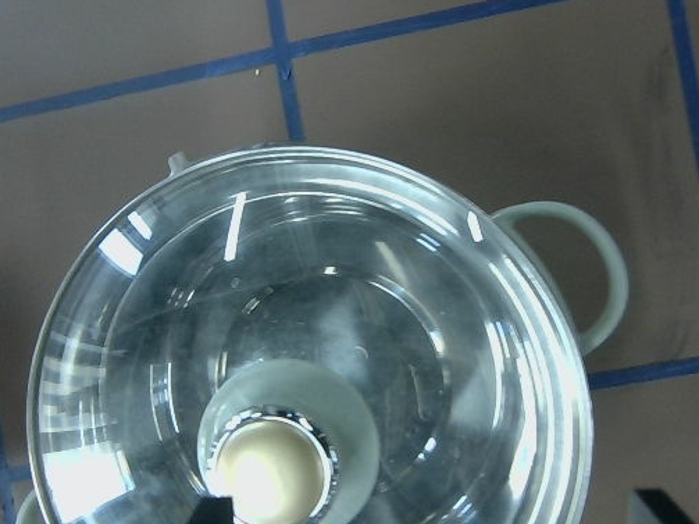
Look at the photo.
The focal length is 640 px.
<question>i need the depth for the spot at pixel [284, 469]
A rough figure will do.</question>
<answer>roughly 0.23 m</answer>
<question>i need the depth for the spot at pixel [204, 323]
A rough figure will do.</question>
<answer>roughly 0.35 m</answer>
<question>i need the depth for the spot at pixel [146, 430]
A rough figure will do.</question>
<answer>roughly 0.34 m</answer>
<question>i need the depth for the spot at pixel [248, 35]
A rough figure will do.</question>
<answer>roughly 0.42 m</answer>
<question>i need the depth for the spot at pixel [517, 424]
A rough figure will do.</question>
<answer>roughly 0.29 m</answer>
